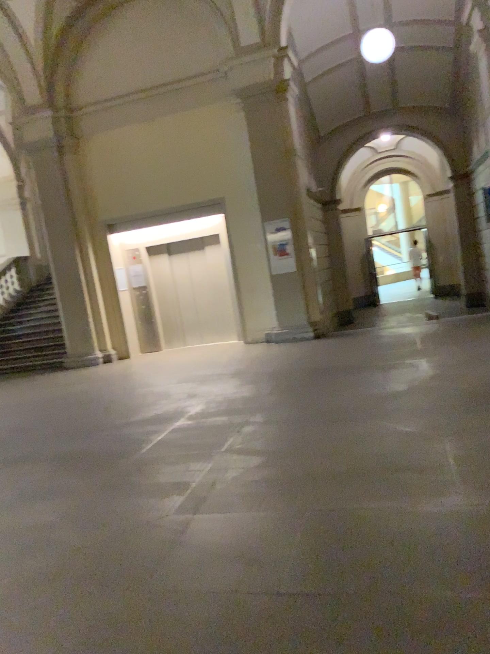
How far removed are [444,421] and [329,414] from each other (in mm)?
1007

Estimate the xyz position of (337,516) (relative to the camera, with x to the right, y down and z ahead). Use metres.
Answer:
(0.46, 0.97, 2.75)

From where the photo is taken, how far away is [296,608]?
209 centimetres

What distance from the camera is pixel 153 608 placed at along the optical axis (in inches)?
87.9

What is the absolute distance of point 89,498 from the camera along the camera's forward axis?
3.53 meters

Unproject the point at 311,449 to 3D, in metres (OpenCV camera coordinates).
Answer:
(0.46, 0.88, 3.81)

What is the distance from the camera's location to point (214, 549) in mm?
2619

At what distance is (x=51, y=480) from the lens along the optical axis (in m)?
3.98

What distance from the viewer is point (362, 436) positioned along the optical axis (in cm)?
390

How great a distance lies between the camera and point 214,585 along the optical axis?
2.32 m

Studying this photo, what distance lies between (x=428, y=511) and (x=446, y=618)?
79cm

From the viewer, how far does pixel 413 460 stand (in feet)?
10.9

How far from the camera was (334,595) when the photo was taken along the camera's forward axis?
213cm

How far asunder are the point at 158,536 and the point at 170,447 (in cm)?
154

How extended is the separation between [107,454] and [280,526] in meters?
2.11

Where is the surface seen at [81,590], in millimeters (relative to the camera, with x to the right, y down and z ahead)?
(-743, 1198, 2447)
